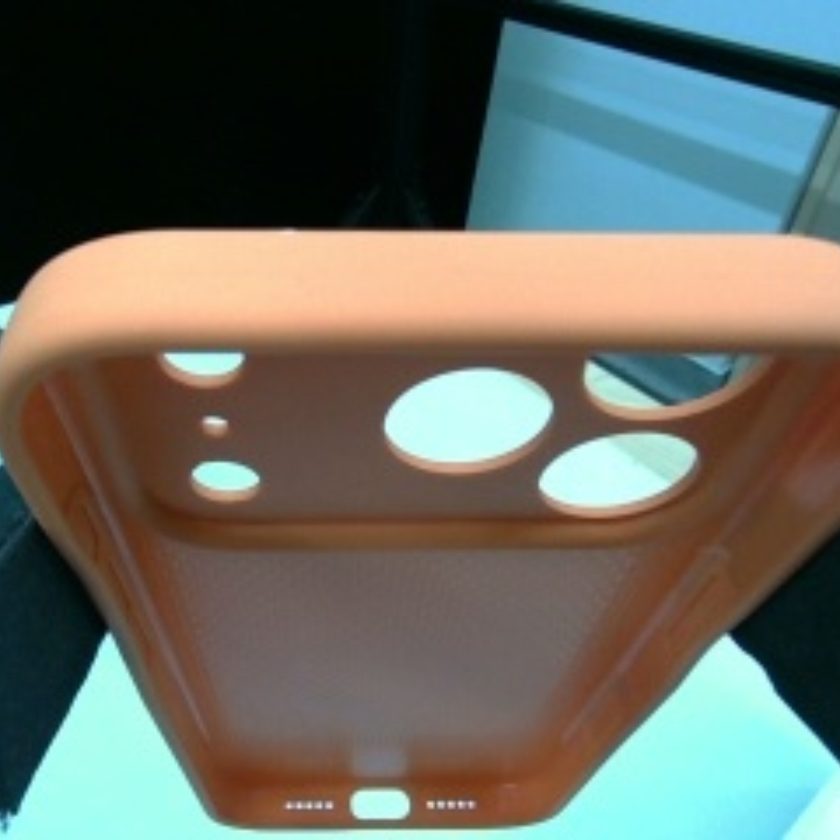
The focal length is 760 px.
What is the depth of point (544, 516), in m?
0.08
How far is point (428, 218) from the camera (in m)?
1.70
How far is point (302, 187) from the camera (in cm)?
146.5
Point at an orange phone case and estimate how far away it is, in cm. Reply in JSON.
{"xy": [456, 526], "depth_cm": 8.1}
